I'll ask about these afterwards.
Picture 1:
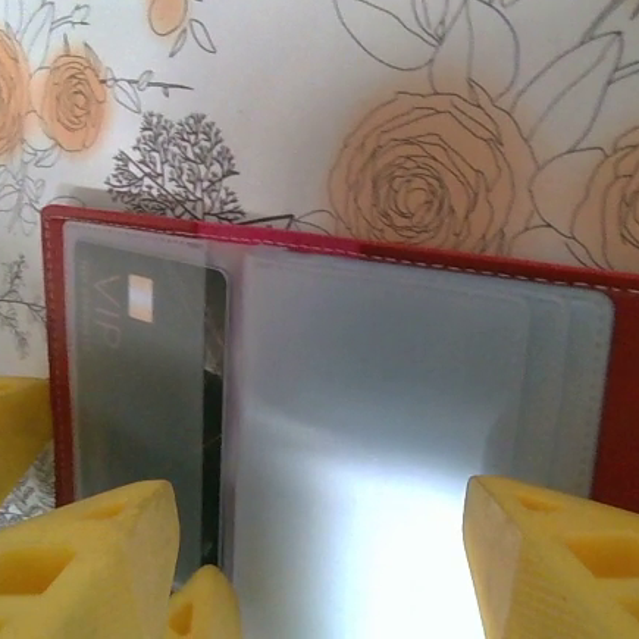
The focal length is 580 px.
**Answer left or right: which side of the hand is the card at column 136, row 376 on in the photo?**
left

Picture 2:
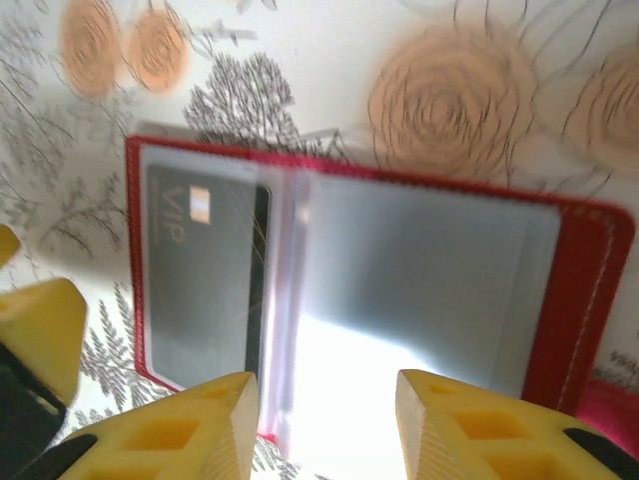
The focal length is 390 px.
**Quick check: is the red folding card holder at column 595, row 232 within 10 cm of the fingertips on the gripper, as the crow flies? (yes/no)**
yes

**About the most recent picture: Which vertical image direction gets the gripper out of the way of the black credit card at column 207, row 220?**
down

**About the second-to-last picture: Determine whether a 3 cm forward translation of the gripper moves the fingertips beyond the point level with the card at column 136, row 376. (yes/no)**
no

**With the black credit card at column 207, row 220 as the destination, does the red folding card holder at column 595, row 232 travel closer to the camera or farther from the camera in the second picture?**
farther

